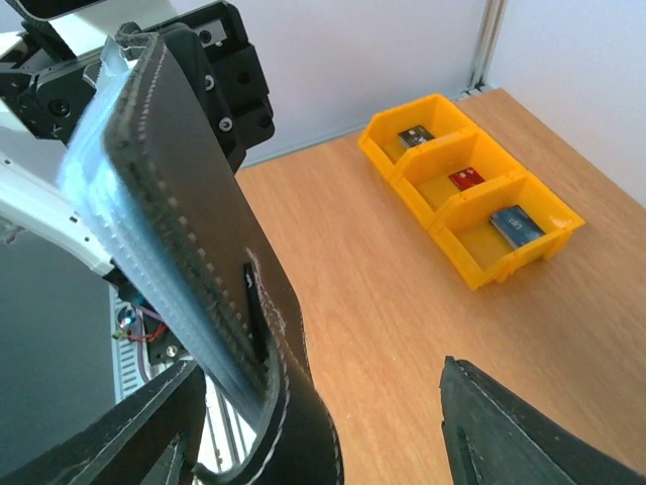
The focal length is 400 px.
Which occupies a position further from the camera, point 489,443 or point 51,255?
point 51,255

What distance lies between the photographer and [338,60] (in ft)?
2.501

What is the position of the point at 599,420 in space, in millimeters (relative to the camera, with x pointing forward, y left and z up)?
(476, -338, -220)

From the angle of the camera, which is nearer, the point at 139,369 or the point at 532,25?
the point at 139,369

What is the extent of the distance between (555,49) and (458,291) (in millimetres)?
491

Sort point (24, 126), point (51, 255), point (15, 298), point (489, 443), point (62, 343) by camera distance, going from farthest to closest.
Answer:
point (51, 255)
point (15, 298)
point (62, 343)
point (24, 126)
point (489, 443)

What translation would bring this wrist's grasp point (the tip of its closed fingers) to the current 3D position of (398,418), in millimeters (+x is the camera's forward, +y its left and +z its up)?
(401, -97, -191)

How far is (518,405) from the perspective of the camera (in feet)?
0.221

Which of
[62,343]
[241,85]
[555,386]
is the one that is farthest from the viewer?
[62,343]

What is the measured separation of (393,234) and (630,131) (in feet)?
1.365

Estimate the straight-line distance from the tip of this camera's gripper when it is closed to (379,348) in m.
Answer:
0.478

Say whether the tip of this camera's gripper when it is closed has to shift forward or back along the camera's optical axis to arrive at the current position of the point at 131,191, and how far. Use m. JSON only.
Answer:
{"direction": "back", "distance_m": 0.044}

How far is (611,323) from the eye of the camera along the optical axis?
0.544m

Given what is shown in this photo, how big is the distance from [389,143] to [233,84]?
616mm

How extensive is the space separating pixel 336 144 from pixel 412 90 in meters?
0.236

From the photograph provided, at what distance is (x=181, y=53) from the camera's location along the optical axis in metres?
0.164

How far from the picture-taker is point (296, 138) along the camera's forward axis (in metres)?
0.867

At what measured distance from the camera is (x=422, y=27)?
30.59 inches

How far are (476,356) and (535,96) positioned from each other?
0.564 metres

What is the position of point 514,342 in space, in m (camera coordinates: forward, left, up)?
(0.541, -0.266, -0.140)

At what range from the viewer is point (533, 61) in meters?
0.767

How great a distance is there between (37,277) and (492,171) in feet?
2.638

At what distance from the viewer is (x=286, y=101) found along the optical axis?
789 mm

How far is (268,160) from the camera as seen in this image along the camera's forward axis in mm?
817

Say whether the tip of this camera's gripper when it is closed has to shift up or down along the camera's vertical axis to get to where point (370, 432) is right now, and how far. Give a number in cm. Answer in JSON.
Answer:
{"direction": "down", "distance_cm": 20.5}

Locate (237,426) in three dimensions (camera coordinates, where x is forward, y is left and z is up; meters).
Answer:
(0.509, 0.106, -0.241)

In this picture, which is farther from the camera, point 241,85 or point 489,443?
point 241,85
